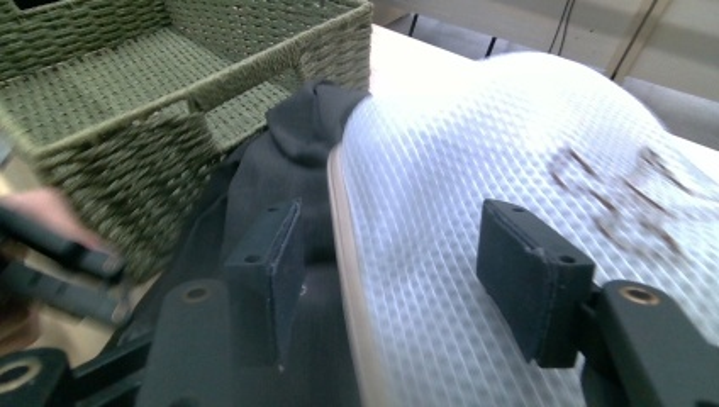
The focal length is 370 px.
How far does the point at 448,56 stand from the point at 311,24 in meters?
0.207

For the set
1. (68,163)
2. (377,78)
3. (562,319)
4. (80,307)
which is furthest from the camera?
(377,78)

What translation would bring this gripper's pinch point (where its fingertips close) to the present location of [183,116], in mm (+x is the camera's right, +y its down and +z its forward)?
(-116, -60, 112)

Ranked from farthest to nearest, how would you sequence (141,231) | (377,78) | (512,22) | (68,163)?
(512,22)
(377,78)
(141,231)
(68,163)

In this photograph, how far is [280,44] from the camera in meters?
0.256

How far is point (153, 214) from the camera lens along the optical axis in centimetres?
24.5

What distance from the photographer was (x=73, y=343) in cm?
23.1

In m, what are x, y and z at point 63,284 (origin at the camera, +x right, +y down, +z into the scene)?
(-0.125, 0.034, 0.154)

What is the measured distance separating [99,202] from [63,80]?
1.102ft

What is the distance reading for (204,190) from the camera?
25.5 cm

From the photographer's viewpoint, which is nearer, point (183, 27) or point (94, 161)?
point (94, 161)

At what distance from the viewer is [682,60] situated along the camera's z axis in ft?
3.692

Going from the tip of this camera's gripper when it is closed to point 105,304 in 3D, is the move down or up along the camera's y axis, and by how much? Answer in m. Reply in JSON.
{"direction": "down", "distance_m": 0.038}

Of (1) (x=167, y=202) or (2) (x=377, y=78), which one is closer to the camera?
(1) (x=167, y=202)

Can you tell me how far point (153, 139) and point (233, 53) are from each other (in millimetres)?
283

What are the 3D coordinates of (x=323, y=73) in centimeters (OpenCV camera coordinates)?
(-2.9, -10.6, 30.1)

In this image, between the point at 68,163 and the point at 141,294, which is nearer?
the point at 68,163

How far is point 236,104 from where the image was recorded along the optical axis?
0.401 meters

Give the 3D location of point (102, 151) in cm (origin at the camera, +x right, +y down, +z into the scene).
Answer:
(-14.0, -2.8, 20.0)

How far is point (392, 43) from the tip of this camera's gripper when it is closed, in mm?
453

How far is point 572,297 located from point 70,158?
0.753 feet

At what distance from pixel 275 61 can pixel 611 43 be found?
134.6cm

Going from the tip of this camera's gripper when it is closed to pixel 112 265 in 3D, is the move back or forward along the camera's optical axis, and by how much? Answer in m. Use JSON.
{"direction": "forward", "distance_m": 0.055}

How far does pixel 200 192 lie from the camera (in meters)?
0.261

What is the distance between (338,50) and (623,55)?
4.273 ft

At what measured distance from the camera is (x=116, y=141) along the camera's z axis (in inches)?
8.01

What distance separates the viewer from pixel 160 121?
216mm
